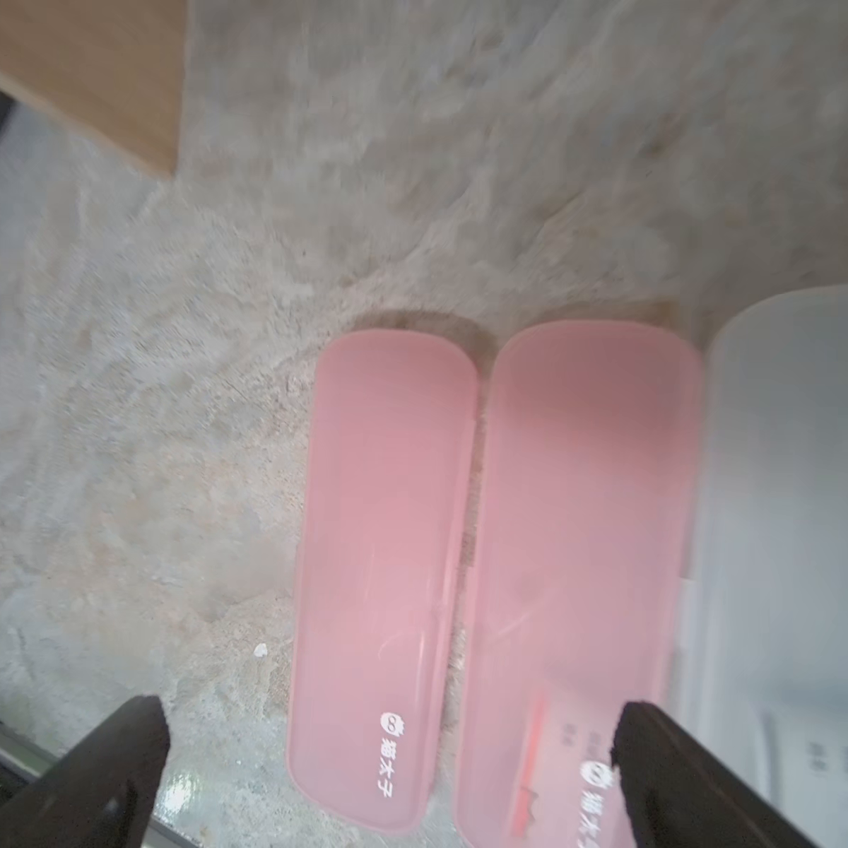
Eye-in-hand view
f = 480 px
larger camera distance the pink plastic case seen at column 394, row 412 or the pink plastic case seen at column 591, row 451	pink plastic case seen at column 394, row 412
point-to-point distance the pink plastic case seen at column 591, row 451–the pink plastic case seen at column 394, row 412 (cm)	9
